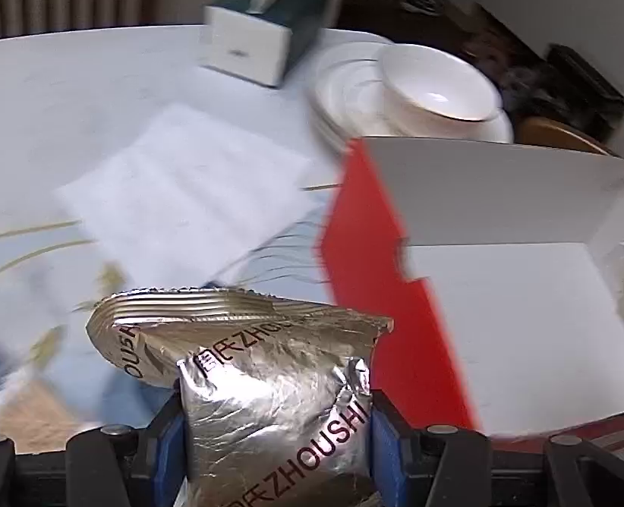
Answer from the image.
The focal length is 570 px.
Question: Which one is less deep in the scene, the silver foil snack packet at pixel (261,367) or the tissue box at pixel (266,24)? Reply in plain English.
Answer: Checking the silver foil snack packet at pixel (261,367) against the tissue box at pixel (266,24), the one with less depth is the silver foil snack packet.

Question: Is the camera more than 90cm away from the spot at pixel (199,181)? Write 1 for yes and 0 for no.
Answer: 0

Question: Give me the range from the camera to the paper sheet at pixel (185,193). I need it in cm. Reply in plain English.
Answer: Seen from the camera, the paper sheet at pixel (185,193) lies at a depth of 44.0cm.

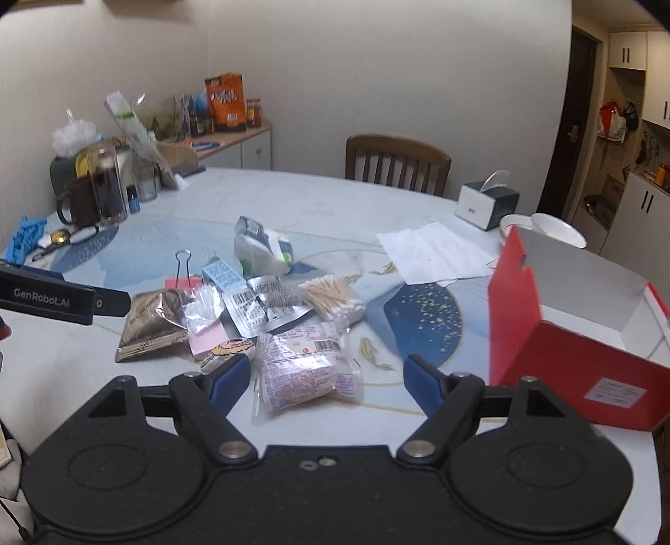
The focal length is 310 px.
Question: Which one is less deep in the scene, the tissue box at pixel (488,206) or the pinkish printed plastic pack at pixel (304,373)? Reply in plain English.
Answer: Checking the tissue box at pixel (488,206) against the pinkish printed plastic pack at pixel (304,373), the one with less depth is the pinkish printed plastic pack.

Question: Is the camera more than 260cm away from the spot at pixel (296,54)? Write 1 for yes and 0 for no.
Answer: 0

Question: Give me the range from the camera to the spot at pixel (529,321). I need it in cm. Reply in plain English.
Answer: Seen from the camera, the spot at pixel (529,321) lies at a depth of 22.9cm.

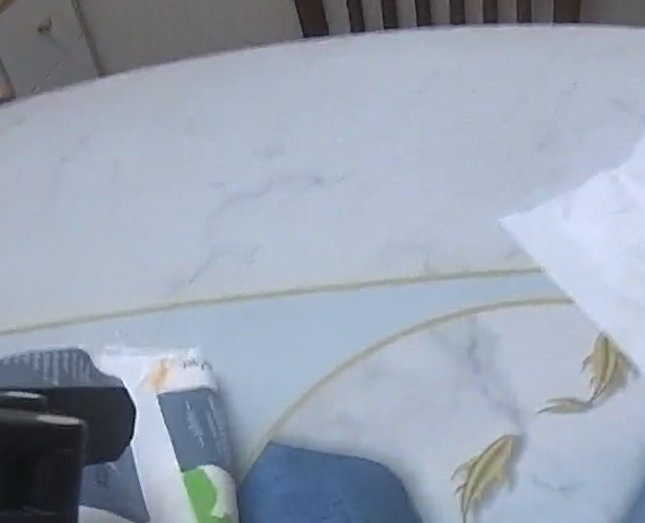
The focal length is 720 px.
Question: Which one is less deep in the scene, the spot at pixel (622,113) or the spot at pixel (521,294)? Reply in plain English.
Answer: Checking the spot at pixel (622,113) against the spot at pixel (521,294), the one with less depth is the spot at pixel (521,294).

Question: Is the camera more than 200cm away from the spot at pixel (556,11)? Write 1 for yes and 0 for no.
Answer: 0

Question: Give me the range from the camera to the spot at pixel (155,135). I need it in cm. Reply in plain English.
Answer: Seen from the camera, the spot at pixel (155,135) lies at a depth of 48.5cm.

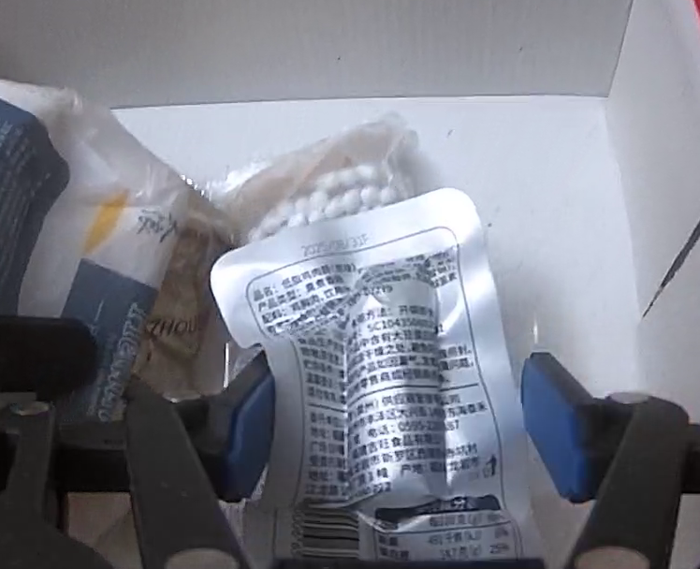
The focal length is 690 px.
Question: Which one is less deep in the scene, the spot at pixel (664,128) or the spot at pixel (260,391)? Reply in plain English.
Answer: Checking the spot at pixel (664,128) against the spot at pixel (260,391), the one with less depth is the spot at pixel (260,391).

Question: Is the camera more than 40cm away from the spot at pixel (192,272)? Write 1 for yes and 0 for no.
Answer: 0

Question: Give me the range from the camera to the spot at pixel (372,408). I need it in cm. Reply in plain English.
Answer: Seen from the camera, the spot at pixel (372,408) lies at a depth of 14.1cm.

